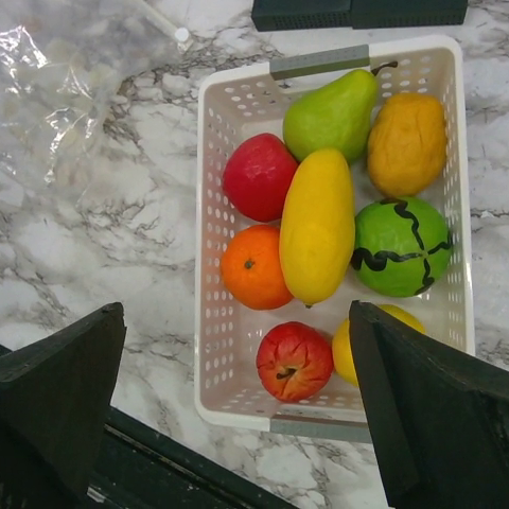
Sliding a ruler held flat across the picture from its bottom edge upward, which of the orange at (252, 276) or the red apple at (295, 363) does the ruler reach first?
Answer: The red apple
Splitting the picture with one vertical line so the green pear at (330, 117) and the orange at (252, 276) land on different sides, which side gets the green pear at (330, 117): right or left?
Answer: Right
